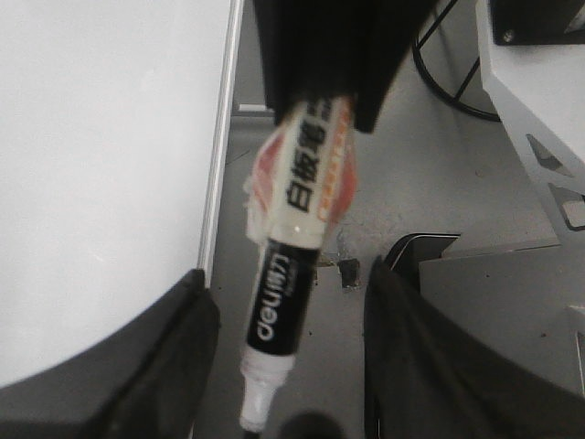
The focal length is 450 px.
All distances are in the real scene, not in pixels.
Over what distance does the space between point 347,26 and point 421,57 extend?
4.162ft

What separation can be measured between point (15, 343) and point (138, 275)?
0.310 ft

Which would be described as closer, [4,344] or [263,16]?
[263,16]

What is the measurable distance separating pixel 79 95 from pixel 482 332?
58.6cm

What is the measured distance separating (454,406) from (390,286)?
39mm

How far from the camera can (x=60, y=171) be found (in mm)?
311

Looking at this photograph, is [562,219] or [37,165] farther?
[562,219]

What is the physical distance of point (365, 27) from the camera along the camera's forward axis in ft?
0.323

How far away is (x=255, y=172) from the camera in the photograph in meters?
0.133

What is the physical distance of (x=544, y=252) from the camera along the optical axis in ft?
1.768

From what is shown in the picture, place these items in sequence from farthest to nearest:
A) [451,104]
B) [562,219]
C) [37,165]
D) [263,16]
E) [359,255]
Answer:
[451,104] → [359,255] → [562,219] → [37,165] → [263,16]

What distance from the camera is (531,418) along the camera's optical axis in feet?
0.199

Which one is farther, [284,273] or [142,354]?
[284,273]

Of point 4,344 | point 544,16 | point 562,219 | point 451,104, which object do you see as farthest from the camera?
point 451,104

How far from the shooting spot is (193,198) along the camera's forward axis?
1.337 ft

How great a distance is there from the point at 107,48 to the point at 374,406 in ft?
2.783

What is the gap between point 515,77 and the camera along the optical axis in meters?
0.441

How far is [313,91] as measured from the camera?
111mm

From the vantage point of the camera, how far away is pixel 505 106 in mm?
460

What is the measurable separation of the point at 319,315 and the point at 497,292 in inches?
20.41

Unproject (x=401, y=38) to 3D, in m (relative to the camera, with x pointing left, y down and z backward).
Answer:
(-0.024, -0.035, -0.098)

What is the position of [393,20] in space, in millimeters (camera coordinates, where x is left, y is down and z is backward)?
(-21, -37, -95)

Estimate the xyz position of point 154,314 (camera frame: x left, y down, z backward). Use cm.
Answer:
(2.8, 2.4, -9.2)
